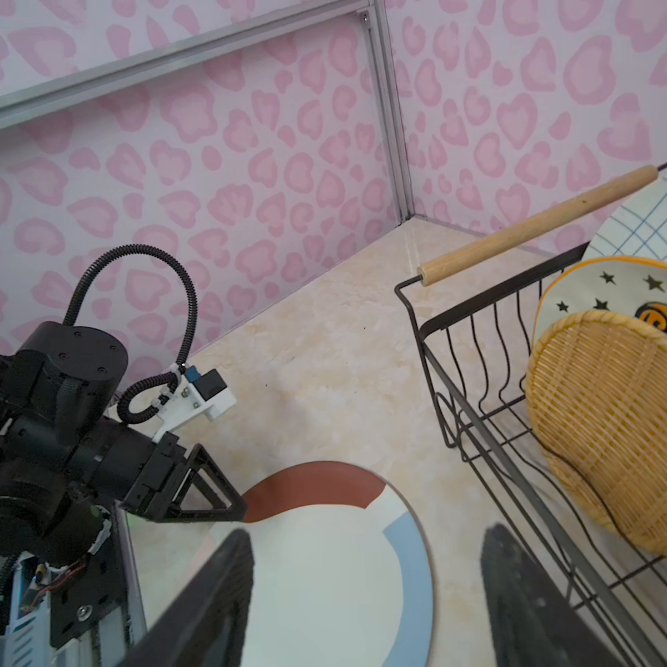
How much do the fingers need to go left or right to get in line with the light wooden bar handle located at (506,239), in cm? Answer: right by 12.8 centimetres
Would the gripper have to move left or right to meet the woven plate located at (653,441)? Answer: right
How far does the TCP still need to travel forward to reach the level of the light wooden bar handle located at (506,239), in cm? Answer: roughly 26.5 centimetres
How far does the hand have to reach forward to get level with the woven plate located at (653,441), in cm? Answer: roughly 14.9 centimetres
